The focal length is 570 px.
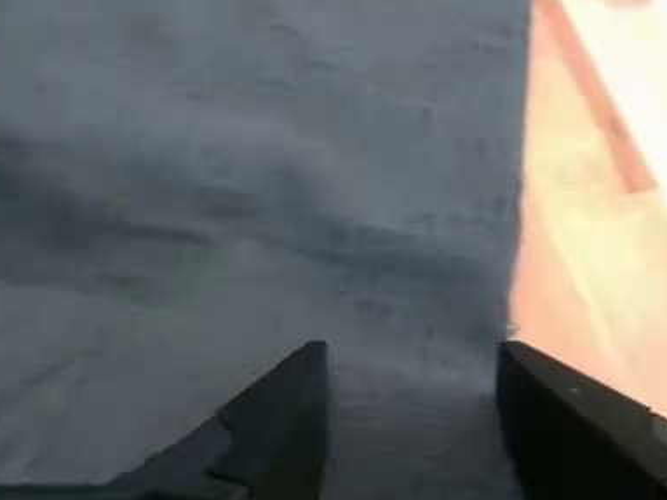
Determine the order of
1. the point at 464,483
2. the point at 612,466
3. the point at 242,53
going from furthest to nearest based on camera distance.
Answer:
the point at 242,53, the point at 464,483, the point at 612,466

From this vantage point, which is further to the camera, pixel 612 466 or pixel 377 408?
pixel 377 408

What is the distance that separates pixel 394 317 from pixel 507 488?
0.042 m

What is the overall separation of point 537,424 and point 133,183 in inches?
4.06

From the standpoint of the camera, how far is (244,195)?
5.38 inches

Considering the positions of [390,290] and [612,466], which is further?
[390,290]

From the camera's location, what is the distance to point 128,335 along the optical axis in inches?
4.84

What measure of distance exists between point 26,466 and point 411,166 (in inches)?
4.25

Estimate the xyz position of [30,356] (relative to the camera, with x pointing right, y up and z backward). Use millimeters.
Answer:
(-63, -22, -120)

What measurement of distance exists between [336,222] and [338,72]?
0.163 feet

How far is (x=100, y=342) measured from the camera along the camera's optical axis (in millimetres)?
122

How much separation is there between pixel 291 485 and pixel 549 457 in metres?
0.038

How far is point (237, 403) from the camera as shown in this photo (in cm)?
7.6

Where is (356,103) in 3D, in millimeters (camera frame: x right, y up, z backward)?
(6, 39, -154)

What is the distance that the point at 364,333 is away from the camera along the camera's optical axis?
0.407ft

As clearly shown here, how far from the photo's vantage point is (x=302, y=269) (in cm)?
13.0

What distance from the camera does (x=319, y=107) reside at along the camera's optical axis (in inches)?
6.00

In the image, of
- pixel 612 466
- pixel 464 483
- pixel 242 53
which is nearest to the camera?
pixel 612 466

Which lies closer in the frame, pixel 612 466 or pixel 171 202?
pixel 612 466

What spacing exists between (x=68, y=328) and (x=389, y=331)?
69mm

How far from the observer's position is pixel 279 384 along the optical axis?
0.269ft

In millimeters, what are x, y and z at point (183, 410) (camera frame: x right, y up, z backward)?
(-31, -33, -117)

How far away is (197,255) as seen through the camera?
130 mm
